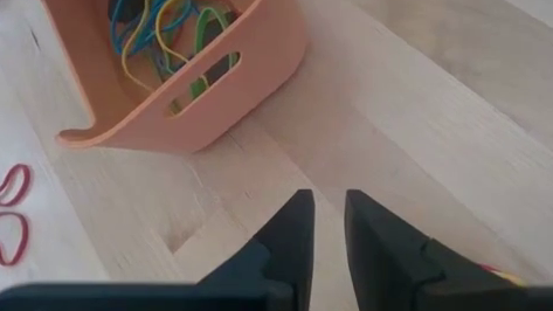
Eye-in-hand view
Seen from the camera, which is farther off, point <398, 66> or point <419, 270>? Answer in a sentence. Point <398, 66> is the more distant one.
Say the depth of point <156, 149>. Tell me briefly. Roughly 8.3 inches.
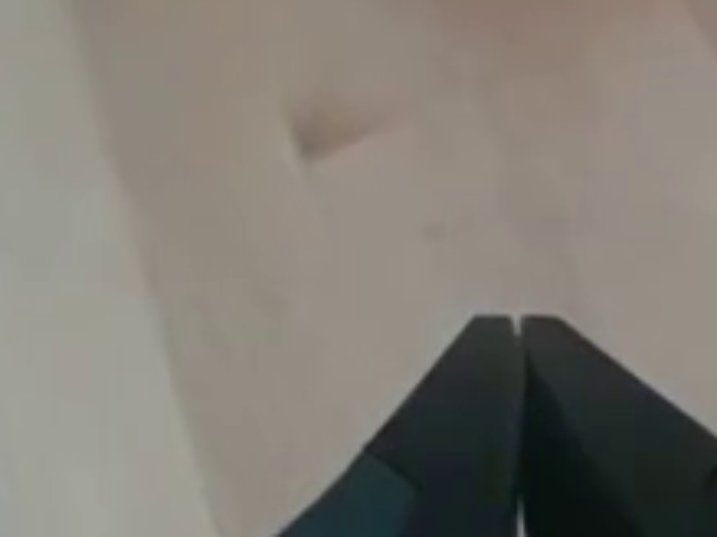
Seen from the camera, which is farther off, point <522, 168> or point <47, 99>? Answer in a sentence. Point <47, 99> is the more distant one.
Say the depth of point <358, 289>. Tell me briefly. Roughly 9.4 inches.
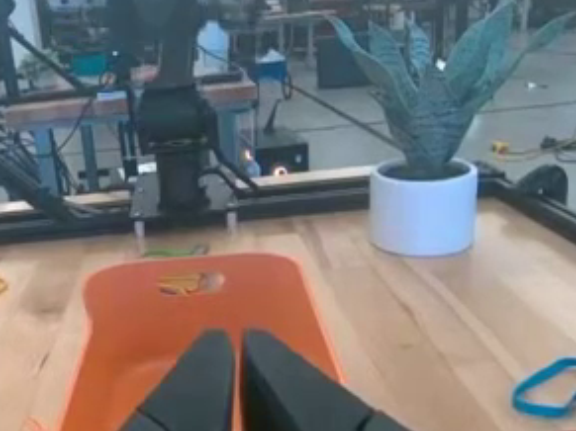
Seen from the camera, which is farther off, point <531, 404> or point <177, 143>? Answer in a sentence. Point <177, 143> is the more distant one.
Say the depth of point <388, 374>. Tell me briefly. Roughly 17.5 inches.
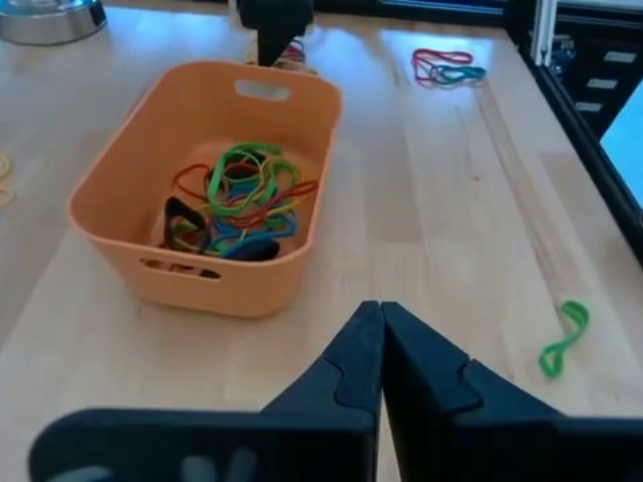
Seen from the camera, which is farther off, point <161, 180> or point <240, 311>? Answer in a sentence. Point <161, 180> is the more distant one.
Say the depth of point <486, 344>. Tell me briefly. Roughly 11.7 inches.
